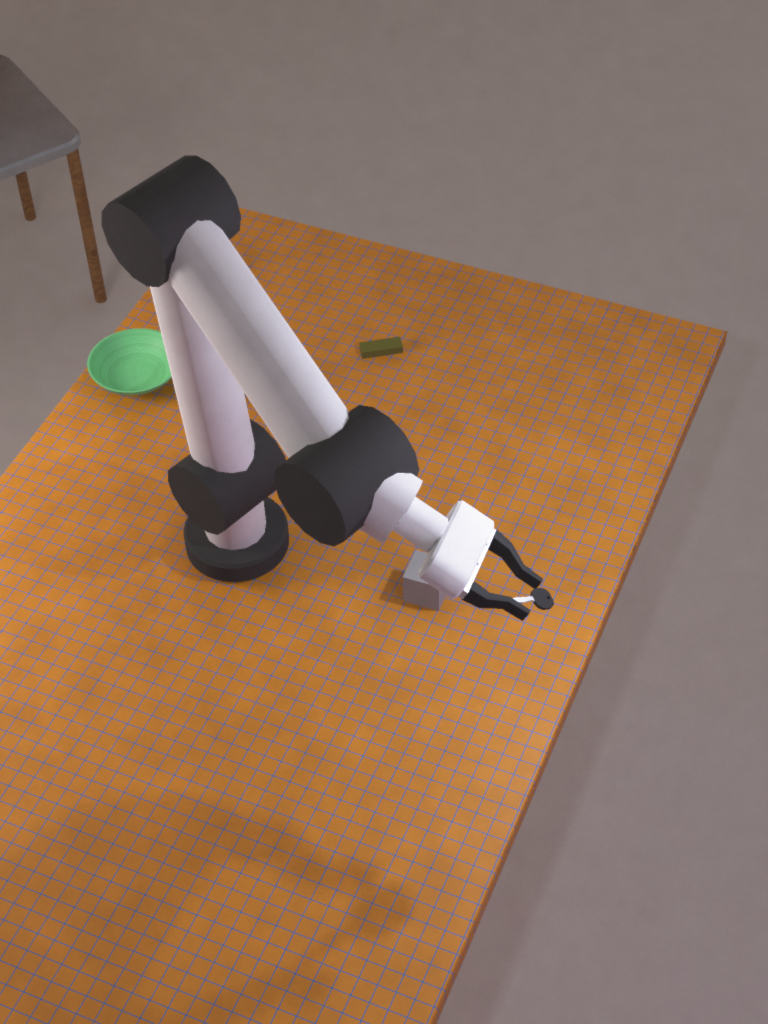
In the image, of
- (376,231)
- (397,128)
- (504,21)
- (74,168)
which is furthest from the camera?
(504,21)

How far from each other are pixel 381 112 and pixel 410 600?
257.0 centimetres

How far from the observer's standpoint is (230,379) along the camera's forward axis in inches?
78.25

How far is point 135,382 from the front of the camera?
243.3 centimetres

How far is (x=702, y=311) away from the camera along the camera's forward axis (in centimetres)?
387.6

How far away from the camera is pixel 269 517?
2.209 metres

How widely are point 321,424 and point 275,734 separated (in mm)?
459

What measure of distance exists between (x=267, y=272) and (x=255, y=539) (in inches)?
23.17

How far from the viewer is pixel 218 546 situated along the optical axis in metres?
2.175

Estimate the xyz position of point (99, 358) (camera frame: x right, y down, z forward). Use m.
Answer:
(-0.417, -0.225, 2.446)

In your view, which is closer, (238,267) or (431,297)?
(238,267)

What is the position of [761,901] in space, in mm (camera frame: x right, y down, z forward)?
(647, 668, 2861)

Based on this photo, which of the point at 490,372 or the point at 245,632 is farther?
the point at 490,372

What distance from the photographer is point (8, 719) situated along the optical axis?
80.48 inches

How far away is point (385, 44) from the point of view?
4.649m

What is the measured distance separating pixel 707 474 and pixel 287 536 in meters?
1.561

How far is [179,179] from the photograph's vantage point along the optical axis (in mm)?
1824
